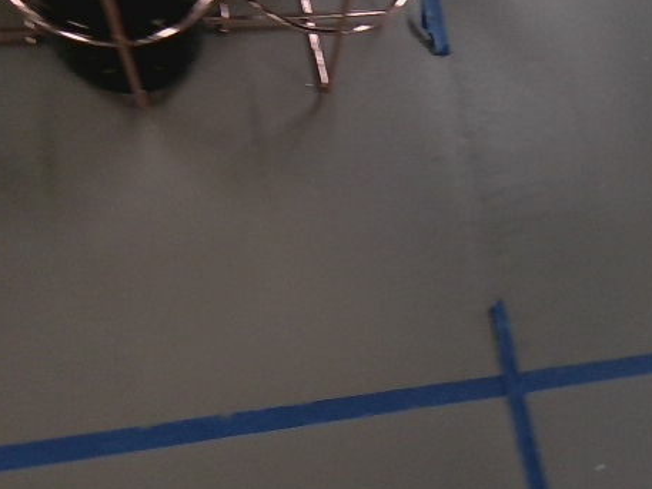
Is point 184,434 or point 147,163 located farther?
point 147,163

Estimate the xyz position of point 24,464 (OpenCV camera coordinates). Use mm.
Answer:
(-119, 87, 276)

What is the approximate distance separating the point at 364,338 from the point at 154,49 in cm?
16.4

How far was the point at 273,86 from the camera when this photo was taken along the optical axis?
1.092 feet

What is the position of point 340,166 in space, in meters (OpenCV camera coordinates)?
(0.007, -0.039, 0.328)

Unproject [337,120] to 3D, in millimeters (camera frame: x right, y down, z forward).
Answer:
(6, -63, 334)

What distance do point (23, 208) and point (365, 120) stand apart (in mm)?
163

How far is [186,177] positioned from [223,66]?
0.201ft

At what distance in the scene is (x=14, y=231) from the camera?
29.7cm

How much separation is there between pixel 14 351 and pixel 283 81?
0.172m

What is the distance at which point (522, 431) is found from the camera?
1.013 ft

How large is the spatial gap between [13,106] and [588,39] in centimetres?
30.5

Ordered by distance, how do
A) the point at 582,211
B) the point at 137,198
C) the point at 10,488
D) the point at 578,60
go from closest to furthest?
the point at 10,488
the point at 137,198
the point at 582,211
the point at 578,60

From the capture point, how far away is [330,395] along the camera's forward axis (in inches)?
11.81

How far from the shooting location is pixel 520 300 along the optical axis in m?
0.325

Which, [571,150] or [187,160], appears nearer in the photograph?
[187,160]

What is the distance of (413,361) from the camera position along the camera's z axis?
1.014 feet

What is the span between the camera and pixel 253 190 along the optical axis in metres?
0.318

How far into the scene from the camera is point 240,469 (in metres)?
0.287

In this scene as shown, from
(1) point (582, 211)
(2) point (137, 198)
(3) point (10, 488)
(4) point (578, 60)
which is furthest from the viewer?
(4) point (578, 60)

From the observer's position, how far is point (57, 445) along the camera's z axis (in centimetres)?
27.9

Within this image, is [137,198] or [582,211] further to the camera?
[582,211]
